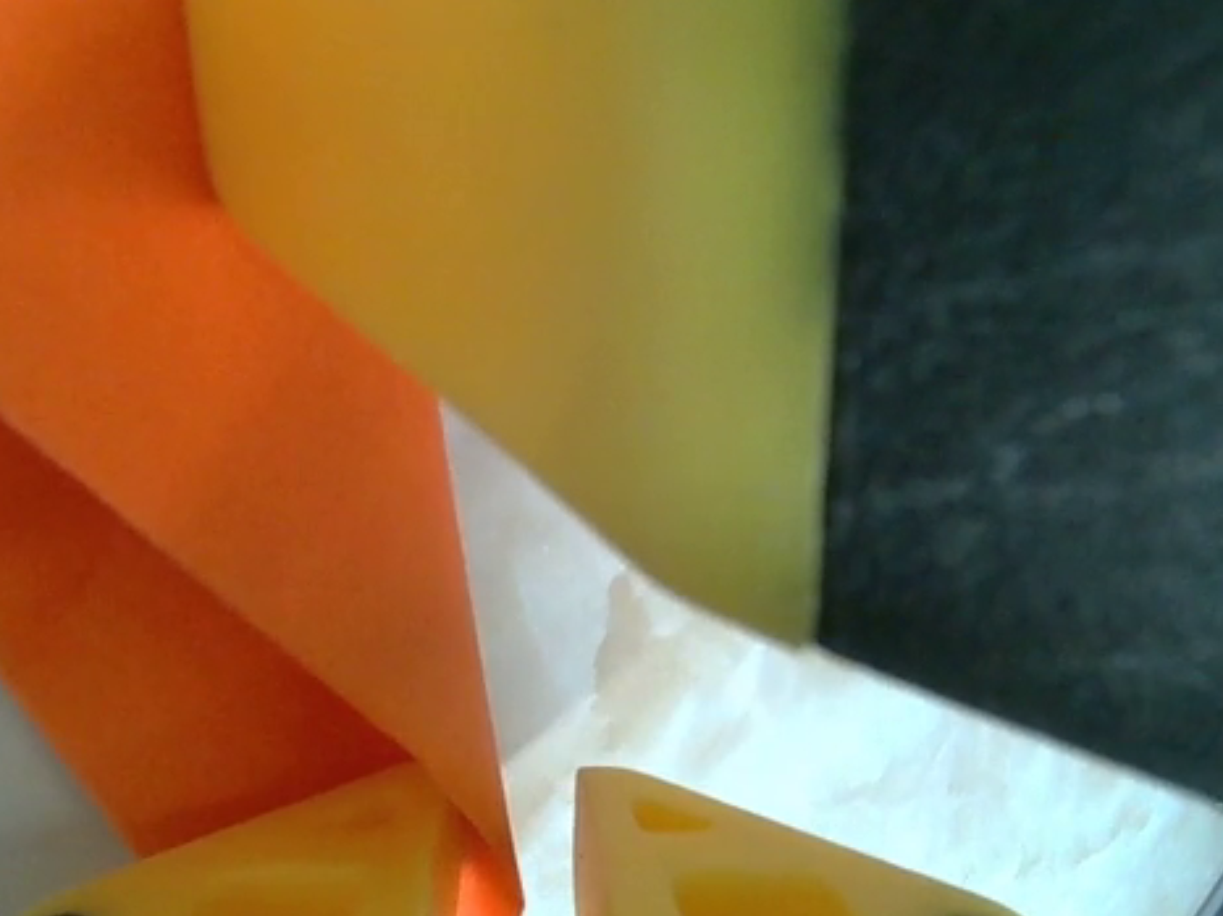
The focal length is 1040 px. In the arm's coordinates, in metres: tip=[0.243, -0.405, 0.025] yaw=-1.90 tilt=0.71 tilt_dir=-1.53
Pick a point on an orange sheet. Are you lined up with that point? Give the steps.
Orange sheet: pixel (150, 473)
Going straight down, the gripper lands at: (519, 813)
Offset right in the image ≈ -0.027 m
Offset up in the image ≈ 0.034 m
Image right, in the arm's axes = (cos(yaw), sin(yaw)) = (cos(-1.90), sin(-1.90)) = (-0.323, -0.946)
Image up, in the arm's axes = (-sin(yaw), cos(yaw)) = (0.946, -0.323)
Move = offset right × image right + offset up × image up = -0.027 × (-0.323, -0.946) + 0.034 × (0.946, -0.323) = (0.041, 0.015) m
Goal = tip + move = (0.243, -0.405) + (0.041, 0.015) = (0.284, -0.390) m
Distance to move = √(0.041² + 0.015²) = 0.044 m
Lined up (within 0.02 m)? 0.044 ≥ 0.02, so no
